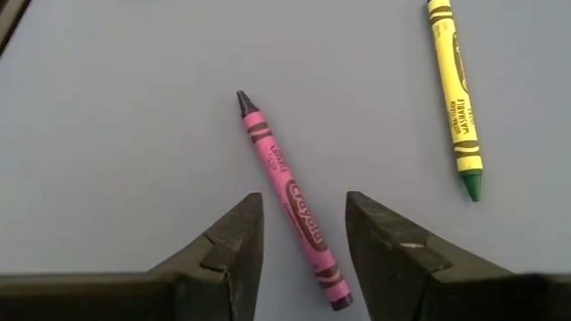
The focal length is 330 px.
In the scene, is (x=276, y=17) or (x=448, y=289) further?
(x=276, y=17)

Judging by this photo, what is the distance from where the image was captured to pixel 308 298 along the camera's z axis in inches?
4.83

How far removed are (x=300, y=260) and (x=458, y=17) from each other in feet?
0.427

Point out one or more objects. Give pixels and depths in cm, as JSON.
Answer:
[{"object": "yellow crayon", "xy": [455, 93], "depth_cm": 13.5}, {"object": "pink crayon", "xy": [290, 195], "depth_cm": 12.7}]

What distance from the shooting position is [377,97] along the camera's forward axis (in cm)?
14.1

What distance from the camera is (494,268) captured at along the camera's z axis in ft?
0.207

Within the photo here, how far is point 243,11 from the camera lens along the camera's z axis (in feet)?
0.494

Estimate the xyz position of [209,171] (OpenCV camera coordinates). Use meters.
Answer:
(-0.031, 0.004, 0.133)

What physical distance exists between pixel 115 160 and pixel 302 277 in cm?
9.0

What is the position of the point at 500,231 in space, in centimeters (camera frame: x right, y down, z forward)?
(8.4, 2.8, 13.0)

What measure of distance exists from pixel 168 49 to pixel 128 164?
0.055m

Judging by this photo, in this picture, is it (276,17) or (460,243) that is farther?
(276,17)

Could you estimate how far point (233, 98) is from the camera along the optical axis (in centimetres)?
14.1

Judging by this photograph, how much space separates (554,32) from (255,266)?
168mm

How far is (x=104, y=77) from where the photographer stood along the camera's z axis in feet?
0.468

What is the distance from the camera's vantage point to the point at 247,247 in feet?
0.239

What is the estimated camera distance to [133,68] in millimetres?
144
